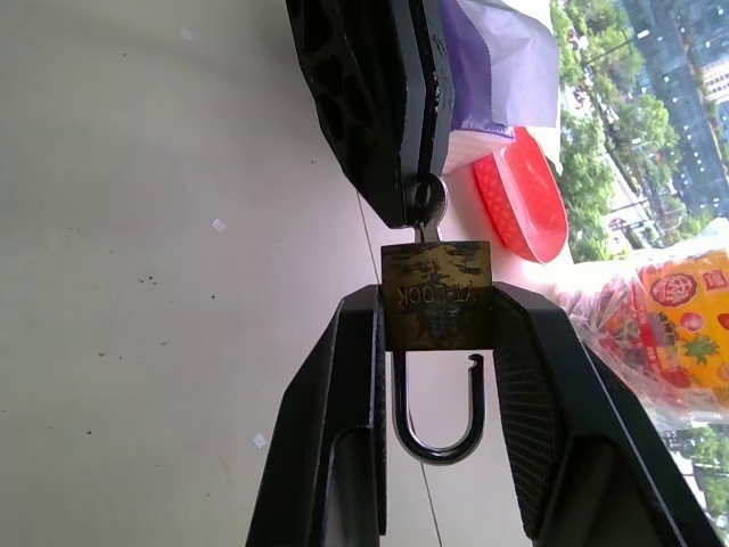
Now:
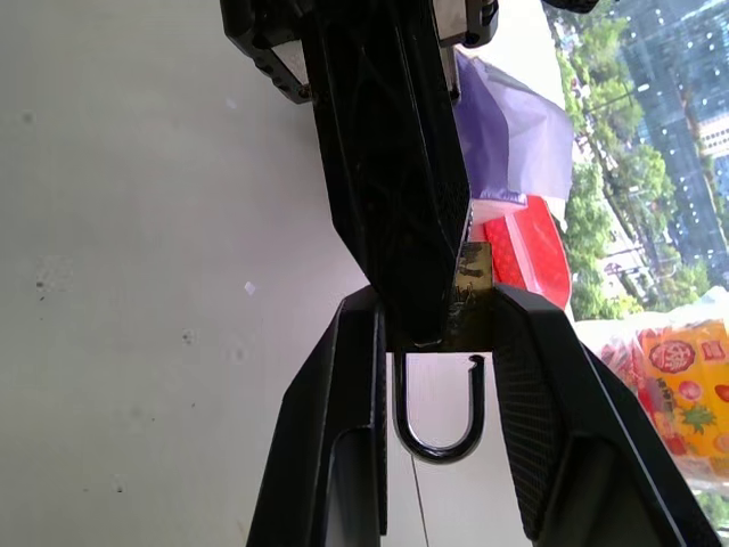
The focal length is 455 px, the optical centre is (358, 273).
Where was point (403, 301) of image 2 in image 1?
moved
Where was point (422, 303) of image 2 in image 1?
moved
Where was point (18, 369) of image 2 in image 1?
out of view
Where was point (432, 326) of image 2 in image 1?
moved
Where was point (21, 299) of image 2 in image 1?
out of view
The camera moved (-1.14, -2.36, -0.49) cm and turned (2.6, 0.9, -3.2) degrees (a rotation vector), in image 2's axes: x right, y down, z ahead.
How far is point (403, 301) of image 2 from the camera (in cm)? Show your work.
Match in image 1: it moved, so can't triangulate
Estimated depth ≈ 9.3 cm
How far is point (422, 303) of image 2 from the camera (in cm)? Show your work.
Match in image 1: it moved, so can't triangulate
Estimated depth ≈ 9.2 cm
